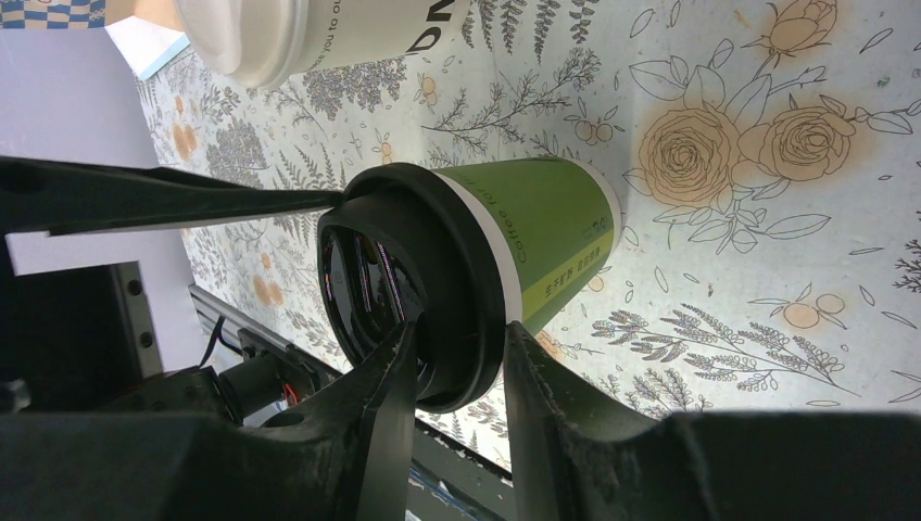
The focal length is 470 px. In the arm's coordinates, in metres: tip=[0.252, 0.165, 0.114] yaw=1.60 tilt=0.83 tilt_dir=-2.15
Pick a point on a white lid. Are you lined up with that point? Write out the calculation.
White lid: at (244, 33)
Where the gripper would land if lowered vertically: (601, 241)
Offset right in the image ≈ -0.095 m
Offset up in the image ≈ 0.086 m
Image right, in the arm's axes = (cos(yaw), sin(yaw)) = (cos(1.60), sin(1.60)) = (-0.029, 1.000)
Image up, in the arm's axes = (-sin(yaw), cos(yaw)) = (-1.000, -0.029)
Move = offset right × image right + offset up × image up = -0.095 × (-0.029, 1.000) + 0.086 × (-1.000, -0.029) = (-0.083, -0.097) m
Goal = tip + move = (0.252, 0.165) + (-0.083, -0.097) = (0.169, 0.068) m
Length of the move = √((-0.083)² + (-0.097)²) = 0.128 m
Lined up (within 0.02 m)? 0.128 ≥ 0.02, so no
